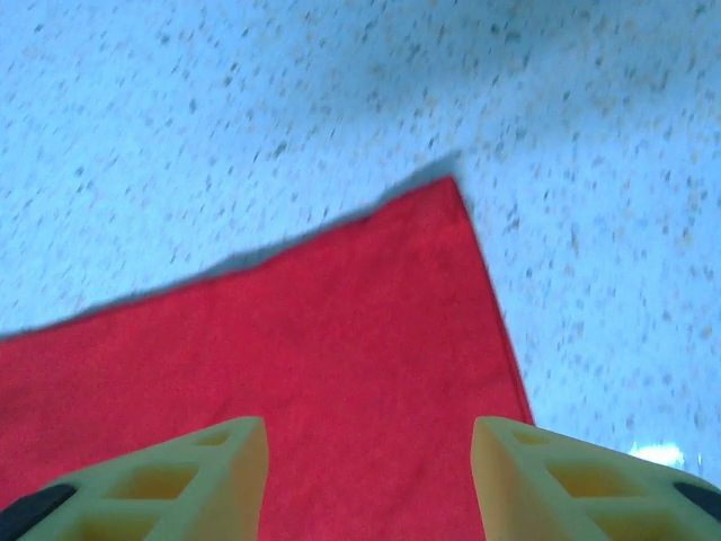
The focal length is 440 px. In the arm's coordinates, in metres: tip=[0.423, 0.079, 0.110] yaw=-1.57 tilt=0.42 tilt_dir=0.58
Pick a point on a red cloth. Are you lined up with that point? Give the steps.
Red cloth: at (364, 340)
Going straight down, the gripper lands at: (421, 333)
Error right in the picture ≈ -0.025 m
Error up in the picture ≈ -0.005 m
Picture right, in the arm's axes = (cos(yaw), sin(yaw)) = (cos(-1.57), sin(-1.57)) = (0.001, -1.000)
Picture up, in the arm's axes = (-sin(yaw), cos(yaw)) = (1.000, 0.001)
Move = error right × picture right + error up × picture up = -0.025 × (0.001, -1.000) + (-0.005) × (1.000, 0.001) = (-0.005, 0.025) m
Goal = tip + move = (0.423, 0.079) + (-0.005, 0.025) = (0.418, 0.104) m
Length of the move = √((-0.005)² + 0.025²) = 0.025 m
Lined up (within 0.02 m)? 0.025 ≥ 0.02, so no
